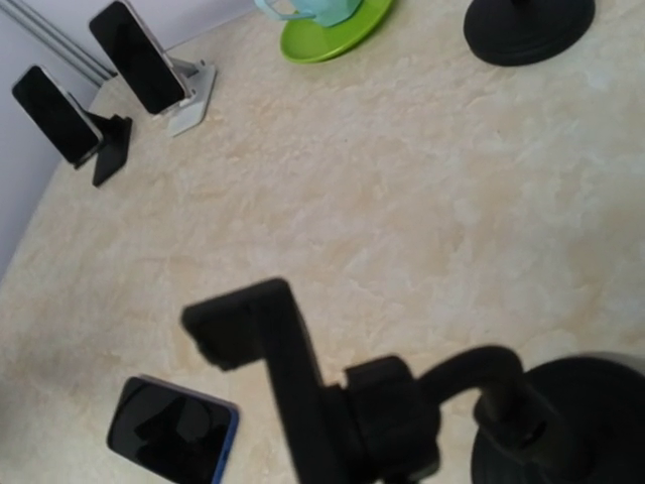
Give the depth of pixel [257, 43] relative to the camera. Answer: 650 millimetres
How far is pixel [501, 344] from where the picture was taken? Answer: 292 millimetres
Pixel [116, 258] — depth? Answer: 596 millimetres
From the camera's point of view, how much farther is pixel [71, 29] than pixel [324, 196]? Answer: 462 millimetres
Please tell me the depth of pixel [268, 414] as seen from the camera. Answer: 363 millimetres
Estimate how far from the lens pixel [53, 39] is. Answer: 904 millimetres
